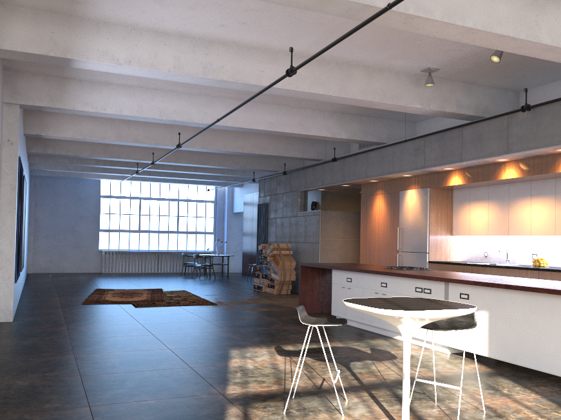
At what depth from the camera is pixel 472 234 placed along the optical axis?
10.4 m

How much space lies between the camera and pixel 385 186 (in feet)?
40.1

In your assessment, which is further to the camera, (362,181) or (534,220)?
(362,181)

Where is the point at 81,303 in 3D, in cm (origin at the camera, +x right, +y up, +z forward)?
(-404, -190, 1171)

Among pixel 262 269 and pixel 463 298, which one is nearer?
pixel 463 298

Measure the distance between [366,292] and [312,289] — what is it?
86.9 inches

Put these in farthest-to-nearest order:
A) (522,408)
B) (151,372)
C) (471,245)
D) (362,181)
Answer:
(362,181)
(471,245)
(151,372)
(522,408)

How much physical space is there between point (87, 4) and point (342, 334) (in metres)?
5.47

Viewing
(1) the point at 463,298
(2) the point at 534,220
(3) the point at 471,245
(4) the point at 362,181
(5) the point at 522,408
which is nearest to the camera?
(5) the point at 522,408

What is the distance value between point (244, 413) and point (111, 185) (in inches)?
761

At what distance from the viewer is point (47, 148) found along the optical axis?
14749 mm

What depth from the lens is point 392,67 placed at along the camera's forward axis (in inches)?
333

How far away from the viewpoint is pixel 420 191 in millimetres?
10968

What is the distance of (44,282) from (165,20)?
1227cm

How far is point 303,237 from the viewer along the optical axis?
14.8 metres

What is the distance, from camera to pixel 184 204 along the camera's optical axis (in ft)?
77.6

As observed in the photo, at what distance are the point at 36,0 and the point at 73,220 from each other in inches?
648

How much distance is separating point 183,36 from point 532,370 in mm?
5785

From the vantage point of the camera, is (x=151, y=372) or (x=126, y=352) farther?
(x=126, y=352)

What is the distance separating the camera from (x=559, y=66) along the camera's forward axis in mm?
8144

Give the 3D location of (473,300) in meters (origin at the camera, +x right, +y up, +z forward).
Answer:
(2.26, -1.06, 6.57)

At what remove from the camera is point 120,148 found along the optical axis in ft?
50.6

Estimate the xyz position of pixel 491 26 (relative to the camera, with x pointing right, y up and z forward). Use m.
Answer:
(2.07, 1.80, 5.59)
